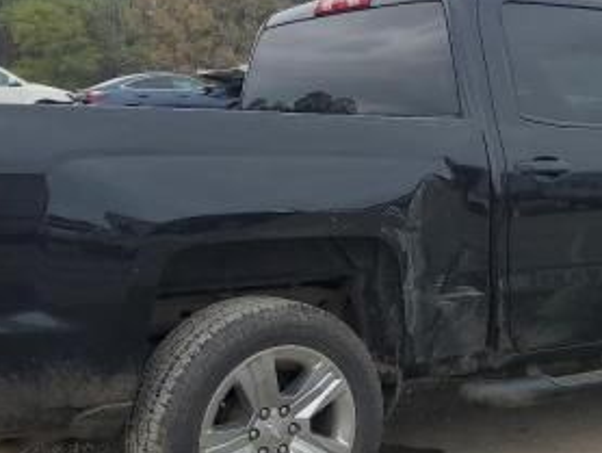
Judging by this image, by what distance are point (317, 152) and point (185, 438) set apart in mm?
1000

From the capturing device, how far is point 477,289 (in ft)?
12.5

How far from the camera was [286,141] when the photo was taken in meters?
3.46

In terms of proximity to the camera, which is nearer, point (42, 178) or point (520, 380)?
point (42, 178)

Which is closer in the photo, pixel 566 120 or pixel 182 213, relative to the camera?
pixel 182 213

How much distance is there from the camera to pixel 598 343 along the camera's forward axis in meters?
4.19

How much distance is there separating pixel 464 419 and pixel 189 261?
219 cm

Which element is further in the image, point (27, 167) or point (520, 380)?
point (520, 380)

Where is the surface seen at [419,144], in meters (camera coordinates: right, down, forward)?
(0.41, -0.28, 3.70)

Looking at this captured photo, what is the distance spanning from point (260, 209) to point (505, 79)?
1221mm

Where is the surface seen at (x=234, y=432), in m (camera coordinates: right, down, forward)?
(-0.21, 0.64, 3.36)

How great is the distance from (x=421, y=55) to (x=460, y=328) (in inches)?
41.8

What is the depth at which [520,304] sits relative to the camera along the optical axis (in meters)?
3.92

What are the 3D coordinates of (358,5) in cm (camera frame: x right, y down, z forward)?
(24, -91, 450)

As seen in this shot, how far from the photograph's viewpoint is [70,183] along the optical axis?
310 cm

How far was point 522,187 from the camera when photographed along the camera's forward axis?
3882 mm

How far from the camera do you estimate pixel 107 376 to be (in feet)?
10.6

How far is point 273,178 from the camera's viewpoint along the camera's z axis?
11.2 feet

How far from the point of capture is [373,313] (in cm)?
376

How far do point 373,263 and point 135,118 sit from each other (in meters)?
0.99

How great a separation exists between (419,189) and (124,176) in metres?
1.04
